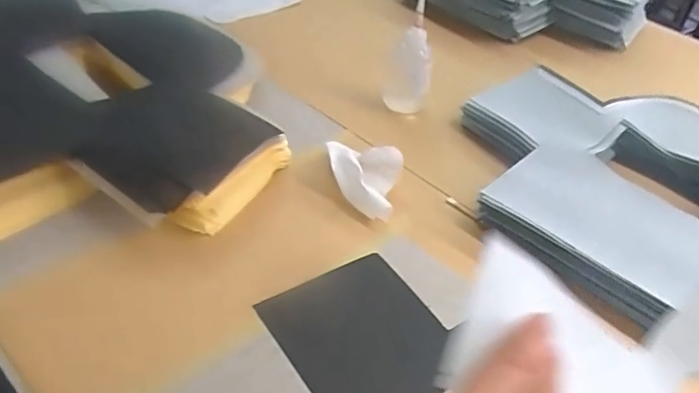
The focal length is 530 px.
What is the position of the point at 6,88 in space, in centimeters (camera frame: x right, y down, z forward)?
(-40.7, -12.8, 65.8)

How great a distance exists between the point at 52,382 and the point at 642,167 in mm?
733

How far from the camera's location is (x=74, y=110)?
2.120 feet

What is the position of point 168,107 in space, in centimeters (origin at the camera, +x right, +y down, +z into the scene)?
(-21.6, -10.6, 65.1)

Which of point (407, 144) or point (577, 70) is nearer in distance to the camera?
point (407, 144)

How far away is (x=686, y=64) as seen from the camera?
37.36 inches

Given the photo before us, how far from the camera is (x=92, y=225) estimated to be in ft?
1.829

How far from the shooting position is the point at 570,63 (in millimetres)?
990

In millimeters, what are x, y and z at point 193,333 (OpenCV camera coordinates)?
(-138, 122, 467)

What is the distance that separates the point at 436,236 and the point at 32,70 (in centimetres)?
50.4

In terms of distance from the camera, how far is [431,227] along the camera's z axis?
618 millimetres

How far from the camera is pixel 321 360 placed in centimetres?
50.4

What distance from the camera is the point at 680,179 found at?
0.688 metres

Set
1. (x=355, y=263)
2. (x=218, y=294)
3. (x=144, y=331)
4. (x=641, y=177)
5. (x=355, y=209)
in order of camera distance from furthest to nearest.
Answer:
(x=641, y=177), (x=355, y=209), (x=355, y=263), (x=218, y=294), (x=144, y=331)

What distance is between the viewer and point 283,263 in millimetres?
535

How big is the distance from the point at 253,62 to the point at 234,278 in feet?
1.139

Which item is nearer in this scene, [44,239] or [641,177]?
[44,239]

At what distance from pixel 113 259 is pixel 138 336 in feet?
0.335

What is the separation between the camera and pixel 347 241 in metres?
0.573

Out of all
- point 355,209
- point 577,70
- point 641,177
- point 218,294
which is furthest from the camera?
point 577,70

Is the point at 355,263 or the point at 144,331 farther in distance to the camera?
the point at 355,263

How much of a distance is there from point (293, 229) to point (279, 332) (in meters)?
0.117

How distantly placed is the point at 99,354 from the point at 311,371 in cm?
18.4
